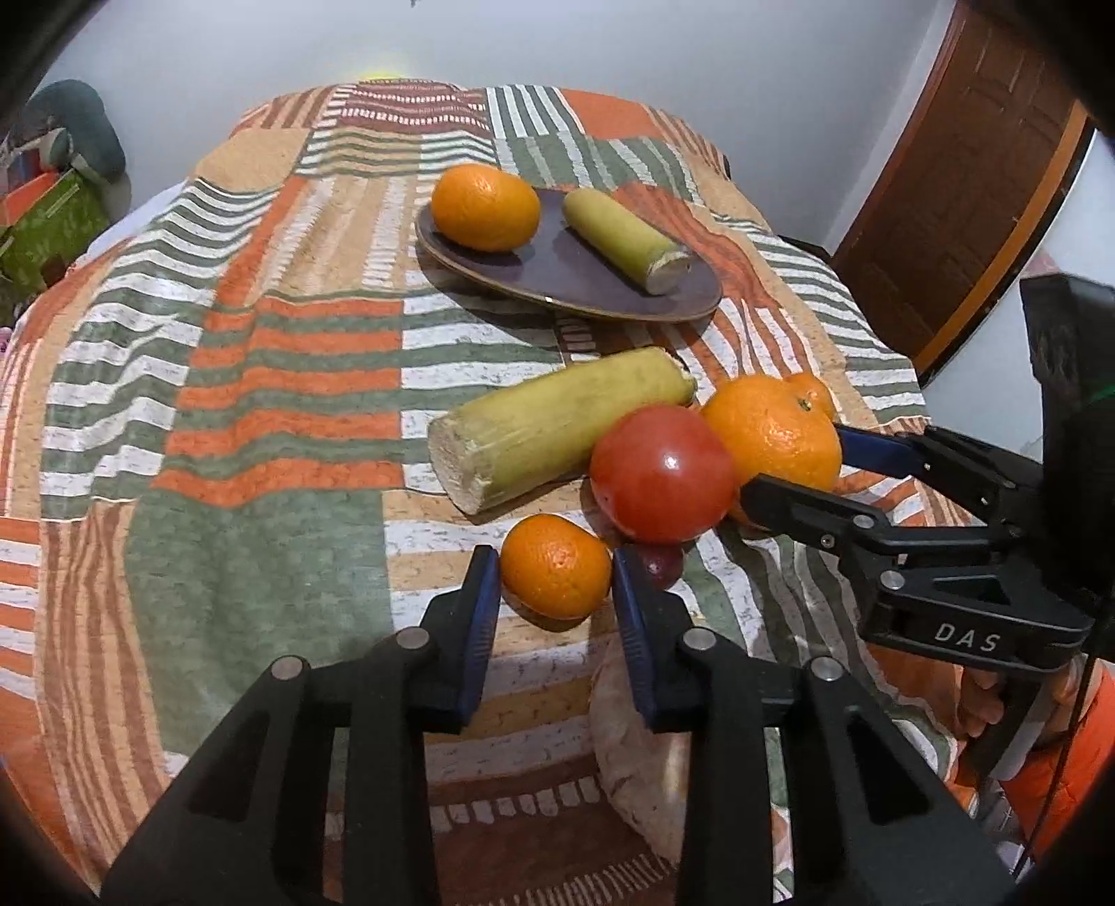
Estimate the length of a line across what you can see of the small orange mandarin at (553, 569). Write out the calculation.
True size ≈ 2.8 cm
Edge pixels: (533, 611), (576, 525)
Size in the image = sqrt((576 - 533)^2 + (611 - 525)^2) = 96 px
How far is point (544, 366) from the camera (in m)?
0.196
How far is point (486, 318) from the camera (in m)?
0.202
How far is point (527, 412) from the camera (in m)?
0.141
